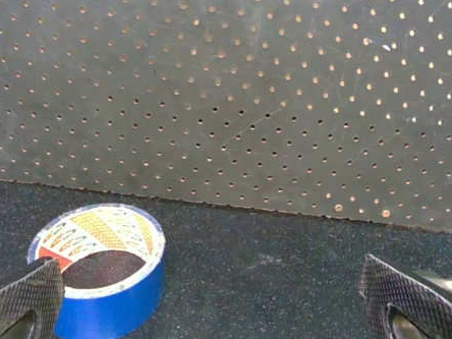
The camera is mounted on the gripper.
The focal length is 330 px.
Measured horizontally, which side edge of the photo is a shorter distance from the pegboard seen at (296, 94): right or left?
Right.
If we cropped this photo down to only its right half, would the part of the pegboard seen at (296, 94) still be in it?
Yes.
